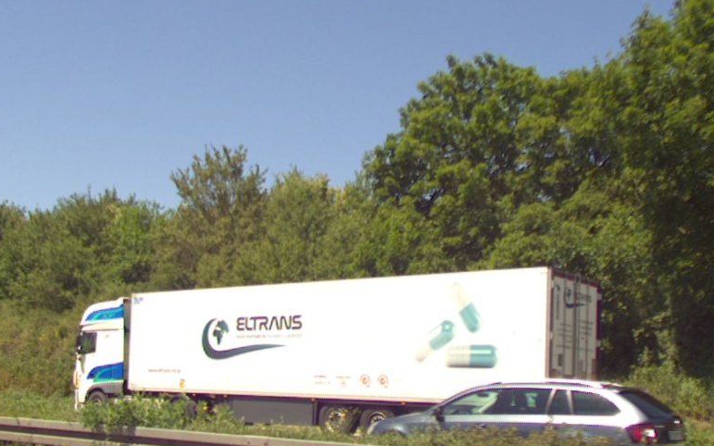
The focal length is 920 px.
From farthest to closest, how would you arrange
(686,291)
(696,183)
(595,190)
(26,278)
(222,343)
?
(26,278)
(595,190)
(696,183)
(222,343)
(686,291)

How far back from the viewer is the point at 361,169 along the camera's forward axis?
133ft

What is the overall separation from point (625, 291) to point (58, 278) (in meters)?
42.1

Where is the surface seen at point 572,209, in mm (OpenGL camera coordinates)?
(7663, 406, -34653)

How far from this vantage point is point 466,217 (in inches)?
1612

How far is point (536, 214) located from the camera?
3492cm

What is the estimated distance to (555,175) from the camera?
35542 millimetres

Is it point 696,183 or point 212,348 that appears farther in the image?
point 696,183

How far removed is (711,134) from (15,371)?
37.0 meters

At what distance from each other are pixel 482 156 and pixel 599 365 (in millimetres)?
20472

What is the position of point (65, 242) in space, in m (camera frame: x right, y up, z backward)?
(-18.23, -1.11, -56.40)

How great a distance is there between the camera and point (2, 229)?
214 ft

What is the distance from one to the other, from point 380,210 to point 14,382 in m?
22.1

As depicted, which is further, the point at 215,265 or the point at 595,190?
the point at 215,265

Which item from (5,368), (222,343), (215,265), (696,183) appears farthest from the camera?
(5,368)

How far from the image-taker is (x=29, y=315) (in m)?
51.0

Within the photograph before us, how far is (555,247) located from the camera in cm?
3098

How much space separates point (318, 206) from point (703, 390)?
32.3m

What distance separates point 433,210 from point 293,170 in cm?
2252

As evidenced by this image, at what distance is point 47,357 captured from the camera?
47722 mm

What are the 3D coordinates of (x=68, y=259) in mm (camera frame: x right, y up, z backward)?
(-17034, -2016, -53373)

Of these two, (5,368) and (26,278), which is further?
(26,278)

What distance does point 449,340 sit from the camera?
20948 mm
